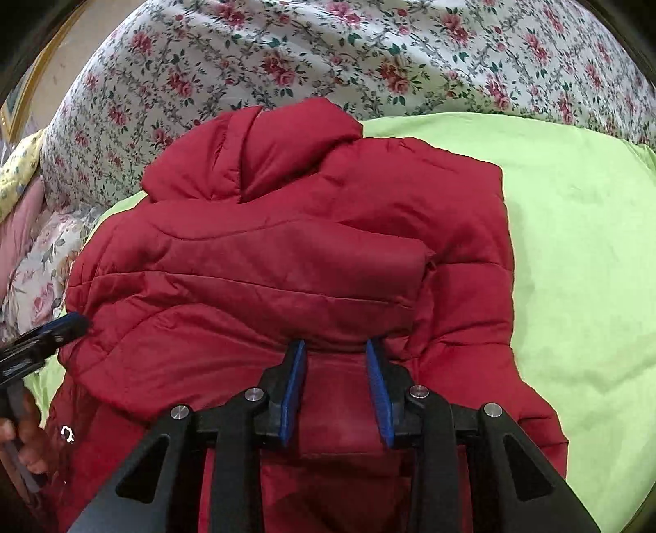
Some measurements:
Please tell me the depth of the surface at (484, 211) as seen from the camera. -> 11.3 cm
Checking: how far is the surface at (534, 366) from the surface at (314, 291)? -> 13.2 cm
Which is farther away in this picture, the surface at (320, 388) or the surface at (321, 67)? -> the surface at (321, 67)
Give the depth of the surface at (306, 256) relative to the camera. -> 11.1 cm
